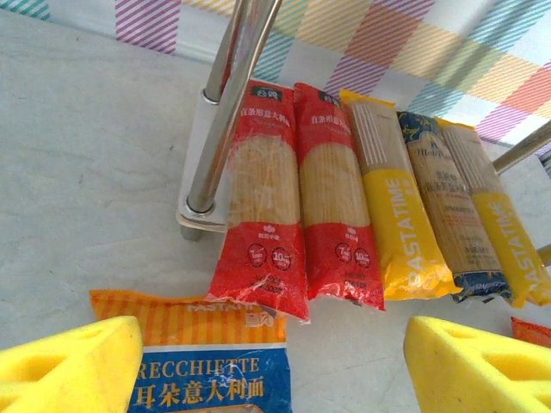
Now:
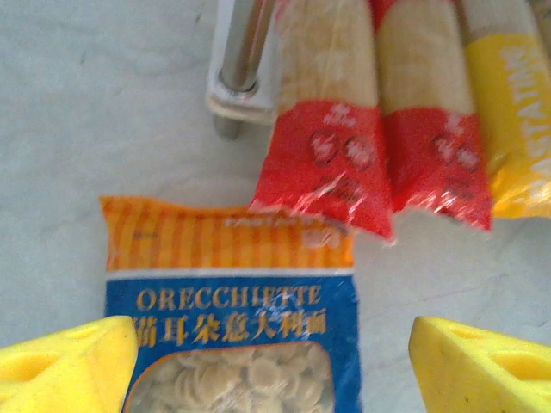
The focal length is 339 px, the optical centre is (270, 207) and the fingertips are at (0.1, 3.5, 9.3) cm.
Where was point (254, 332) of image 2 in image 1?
[207, 396]
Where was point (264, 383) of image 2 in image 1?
out of view
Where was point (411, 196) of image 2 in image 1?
[322, 287]
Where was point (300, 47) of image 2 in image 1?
[244, 183]
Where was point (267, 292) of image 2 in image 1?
[218, 363]
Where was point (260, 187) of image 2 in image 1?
[214, 282]
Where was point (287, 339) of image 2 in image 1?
[233, 401]
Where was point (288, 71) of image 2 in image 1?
[235, 200]
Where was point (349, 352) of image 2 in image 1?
[283, 411]
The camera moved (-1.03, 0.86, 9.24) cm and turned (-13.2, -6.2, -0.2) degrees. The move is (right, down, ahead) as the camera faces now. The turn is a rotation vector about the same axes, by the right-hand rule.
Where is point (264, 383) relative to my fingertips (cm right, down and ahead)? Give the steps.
In image 1: out of view, so can't triangulate
Depth ≈ 20.8 cm
Right of the camera = (x - centre x) × depth / focal length = (264 - 270) × 20.8 / 339 = -0.4 cm
Down from the camera = (y - centre y) × depth / focal length = (383 - 207) × 20.8 / 339 = 10.8 cm
Offset = (right, down, depth) - fingertips = (-0.4, 10.8, 20.8) - (0.1, 3.5, 9.3) = (-0.5, 7.3, 11.5) cm
If I closed now, would that point be between the fingertips? no
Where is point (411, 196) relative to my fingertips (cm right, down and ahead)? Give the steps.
In image 1: (322, 287)
Lens distortion: small
With the camera's turn undone = (322, 287) rotated by (13.2, 6.2, 0.2) degrees = (358, 209)
Shift in x = 358 - 411 = -53 px
Pixels from centre = 358 - 270 = 88 px
Depth = (focal length × move right - pixels from centre × move ahead) / shift = (339 × (-1.03) - 88 × 9.24) / (-53) = (-349.17 - 813.12) / (-53) = -1162.29 / (-53) = 21.9 cm
Right of the camera = (x - centre x) × depth / focal length = (411 - 270) × 21.9 / 339 = 9.1 cm
Down from the camera = (y - centre y) × depth / focal length = (196 - 207) × 21.9 / 339 = -0.7 cm
Offset = (right, down, depth) - fingertips = (9.1, -0.7, 21.9) - (0.1, 3.5, 9.3) = (9.0, -4.2, 12.6) cm
If I closed now, would that point be between the fingertips? no
